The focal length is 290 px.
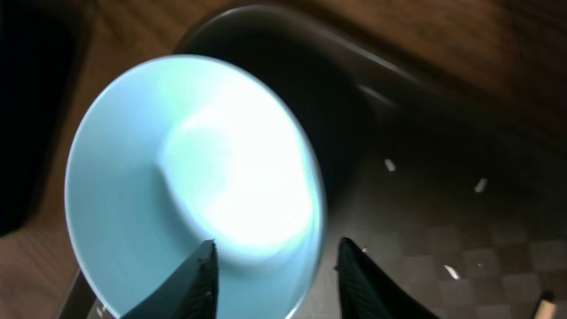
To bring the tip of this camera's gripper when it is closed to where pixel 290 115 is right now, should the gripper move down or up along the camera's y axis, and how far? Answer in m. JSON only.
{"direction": "up", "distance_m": 0.049}

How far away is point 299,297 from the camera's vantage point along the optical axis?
0.100 m

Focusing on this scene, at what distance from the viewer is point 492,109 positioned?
0.122m

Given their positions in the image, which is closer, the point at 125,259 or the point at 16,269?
the point at 125,259

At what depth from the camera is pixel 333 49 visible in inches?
5.28

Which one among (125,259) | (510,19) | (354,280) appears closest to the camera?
(354,280)

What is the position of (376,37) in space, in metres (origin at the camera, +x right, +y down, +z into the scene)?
(0.045, -0.056, 0.133)

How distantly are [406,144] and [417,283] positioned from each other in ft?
0.209

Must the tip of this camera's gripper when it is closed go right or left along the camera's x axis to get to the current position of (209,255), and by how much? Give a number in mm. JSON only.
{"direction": "left", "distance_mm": 22}

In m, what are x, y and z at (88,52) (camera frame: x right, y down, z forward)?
(-0.125, -0.068, 0.184)

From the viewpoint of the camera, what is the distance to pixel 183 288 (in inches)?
2.68

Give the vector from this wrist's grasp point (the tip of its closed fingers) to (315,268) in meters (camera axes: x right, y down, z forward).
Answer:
(0.012, 0.002, 0.002)

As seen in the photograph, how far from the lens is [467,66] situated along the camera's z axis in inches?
4.86

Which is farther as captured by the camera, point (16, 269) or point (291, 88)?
point (16, 269)

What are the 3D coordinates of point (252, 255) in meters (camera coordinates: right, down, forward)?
(-0.015, 0.052, 0.152)

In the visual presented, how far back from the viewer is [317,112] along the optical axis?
0.140 meters

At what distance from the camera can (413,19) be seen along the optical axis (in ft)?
0.422

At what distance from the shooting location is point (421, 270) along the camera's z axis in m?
0.130

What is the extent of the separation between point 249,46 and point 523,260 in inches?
6.12

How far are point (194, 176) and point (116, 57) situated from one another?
9.3cm

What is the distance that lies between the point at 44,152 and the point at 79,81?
0.185 feet

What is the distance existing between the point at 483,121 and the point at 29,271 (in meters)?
0.305

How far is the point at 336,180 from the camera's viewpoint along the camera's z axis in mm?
139

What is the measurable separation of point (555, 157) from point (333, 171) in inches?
3.45

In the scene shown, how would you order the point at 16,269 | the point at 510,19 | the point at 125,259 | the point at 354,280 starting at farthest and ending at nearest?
the point at 16,269, the point at 125,259, the point at 510,19, the point at 354,280

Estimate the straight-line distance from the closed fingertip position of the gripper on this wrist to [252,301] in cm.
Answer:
4.6

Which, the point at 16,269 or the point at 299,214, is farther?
the point at 16,269
